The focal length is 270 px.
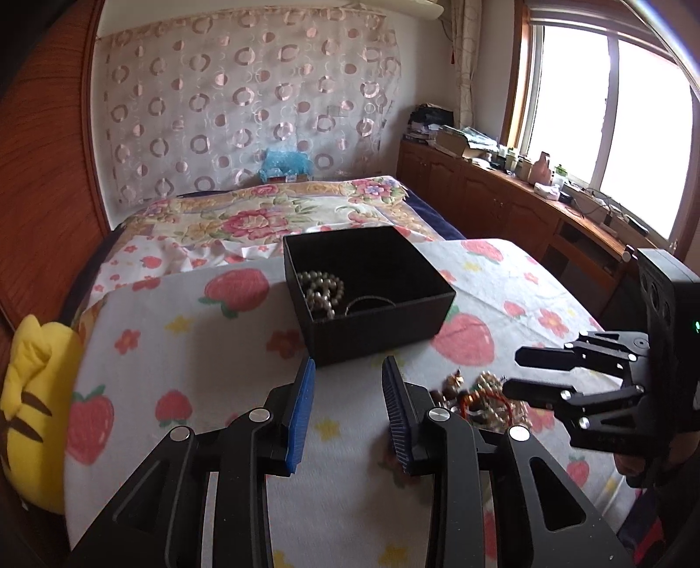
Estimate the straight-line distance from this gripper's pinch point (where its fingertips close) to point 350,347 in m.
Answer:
0.08

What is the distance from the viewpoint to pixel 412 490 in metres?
0.15

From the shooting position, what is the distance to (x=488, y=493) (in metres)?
0.14

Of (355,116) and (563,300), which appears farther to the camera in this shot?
(355,116)

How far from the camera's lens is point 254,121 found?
154.3 centimetres

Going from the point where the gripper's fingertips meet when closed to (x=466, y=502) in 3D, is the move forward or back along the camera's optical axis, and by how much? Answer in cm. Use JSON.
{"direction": "back", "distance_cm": 8.8}

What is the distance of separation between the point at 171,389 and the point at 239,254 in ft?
2.24

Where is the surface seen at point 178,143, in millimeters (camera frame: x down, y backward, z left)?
(-1091, -1394, 1215)

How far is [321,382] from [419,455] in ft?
0.51

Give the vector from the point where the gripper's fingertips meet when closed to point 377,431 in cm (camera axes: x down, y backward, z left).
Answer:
(6.4, -5.0, -2.1)

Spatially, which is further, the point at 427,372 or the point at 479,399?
the point at 427,372

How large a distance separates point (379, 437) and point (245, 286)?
215 mm

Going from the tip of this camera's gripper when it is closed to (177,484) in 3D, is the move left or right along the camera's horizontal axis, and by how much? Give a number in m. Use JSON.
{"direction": "left", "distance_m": 0.043}

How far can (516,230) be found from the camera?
124.8cm

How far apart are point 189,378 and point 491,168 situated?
72.52 inches

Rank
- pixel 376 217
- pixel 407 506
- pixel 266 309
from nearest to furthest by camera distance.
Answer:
pixel 407 506, pixel 266 309, pixel 376 217

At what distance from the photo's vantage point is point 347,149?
190.6cm

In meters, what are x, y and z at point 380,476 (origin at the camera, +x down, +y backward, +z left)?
(0.123, -0.154, -0.021)

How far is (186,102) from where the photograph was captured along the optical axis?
1.22 m

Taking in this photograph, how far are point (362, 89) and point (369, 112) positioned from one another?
20.4 centimetres

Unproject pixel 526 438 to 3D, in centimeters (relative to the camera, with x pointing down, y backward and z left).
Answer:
(4.2, -5.8, -5.2)

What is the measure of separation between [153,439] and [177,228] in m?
1.03

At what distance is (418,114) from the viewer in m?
1.79

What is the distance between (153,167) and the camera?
1400 mm

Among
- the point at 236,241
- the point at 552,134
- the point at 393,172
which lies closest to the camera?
the point at 236,241

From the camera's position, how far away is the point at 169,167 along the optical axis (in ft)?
4.82

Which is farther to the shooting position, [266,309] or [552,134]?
[552,134]
